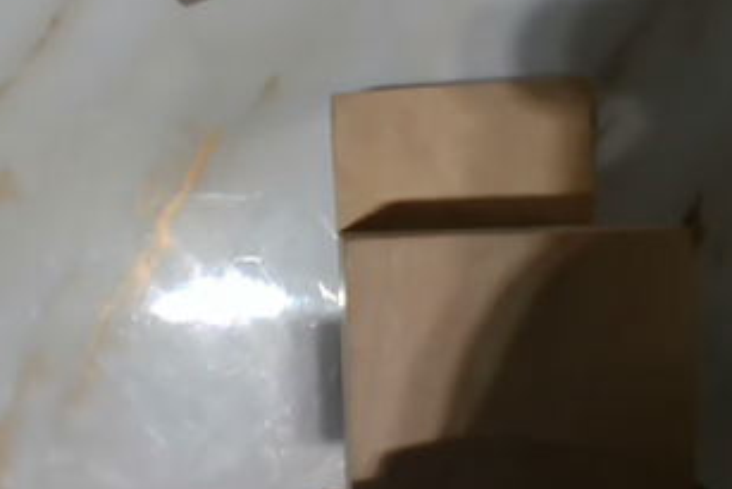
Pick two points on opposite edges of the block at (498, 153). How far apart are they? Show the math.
Physical span ≈ 5.6 cm
Opposite edges: (334, 159), (591, 150)
Apparent span = sqrt((591 - 334)^2 + (159 - 150)^2) = 257 px
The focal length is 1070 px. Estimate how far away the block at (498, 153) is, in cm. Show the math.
Depth = focal length * physical span / apparent span = 1070 * 5.6 / 257 = 23.3 cm
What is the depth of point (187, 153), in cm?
30.0
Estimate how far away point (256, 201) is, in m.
0.300
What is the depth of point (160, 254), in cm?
30.2
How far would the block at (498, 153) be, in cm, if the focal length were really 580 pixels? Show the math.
Depth = focal length * physical span / apparent span = 580 * 5.6 / 257 = 12.6 cm
